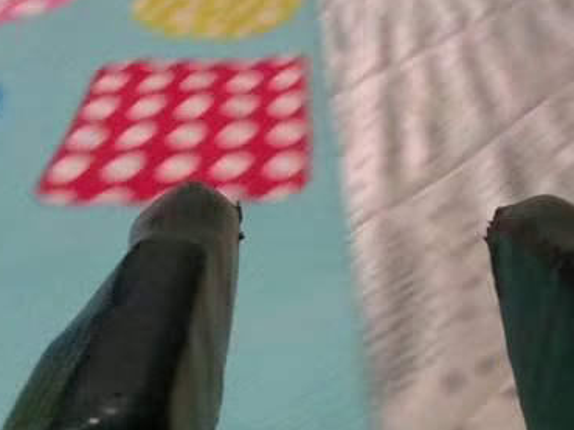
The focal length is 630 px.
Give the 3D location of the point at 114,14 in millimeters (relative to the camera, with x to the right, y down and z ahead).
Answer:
(-130, -150, 475)

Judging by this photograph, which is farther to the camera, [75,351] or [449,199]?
[449,199]

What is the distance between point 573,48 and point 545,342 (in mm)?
416

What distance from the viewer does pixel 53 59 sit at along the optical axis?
16.49 inches

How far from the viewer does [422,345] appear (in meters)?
0.240

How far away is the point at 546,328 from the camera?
7.8 centimetres

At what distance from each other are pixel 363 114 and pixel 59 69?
7.81 inches

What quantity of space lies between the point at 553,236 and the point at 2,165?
31.0 centimetres

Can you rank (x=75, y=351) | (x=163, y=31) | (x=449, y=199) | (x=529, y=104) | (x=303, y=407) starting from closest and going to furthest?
(x=75, y=351) < (x=303, y=407) < (x=449, y=199) < (x=529, y=104) < (x=163, y=31)

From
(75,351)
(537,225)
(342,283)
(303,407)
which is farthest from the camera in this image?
(342,283)

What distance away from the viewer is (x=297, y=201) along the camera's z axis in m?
0.307

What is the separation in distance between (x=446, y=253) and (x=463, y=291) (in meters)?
0.023

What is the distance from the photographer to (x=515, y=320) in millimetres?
92

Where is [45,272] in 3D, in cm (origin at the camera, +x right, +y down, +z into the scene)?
(-10.1, 2.4, 27.0)

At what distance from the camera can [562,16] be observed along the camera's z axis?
47.8cm

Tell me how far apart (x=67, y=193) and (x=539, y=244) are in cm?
27.1

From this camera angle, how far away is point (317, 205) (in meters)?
0.305

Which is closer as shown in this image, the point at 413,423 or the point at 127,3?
the point at 413,423

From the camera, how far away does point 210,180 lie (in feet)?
1.045

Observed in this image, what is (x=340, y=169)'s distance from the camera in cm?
32.6

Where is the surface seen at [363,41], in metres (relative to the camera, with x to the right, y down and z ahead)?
(0.055, -0.123, 0.444)

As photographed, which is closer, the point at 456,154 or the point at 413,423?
the point at 413,423

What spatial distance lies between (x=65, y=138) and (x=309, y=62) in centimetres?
16.0
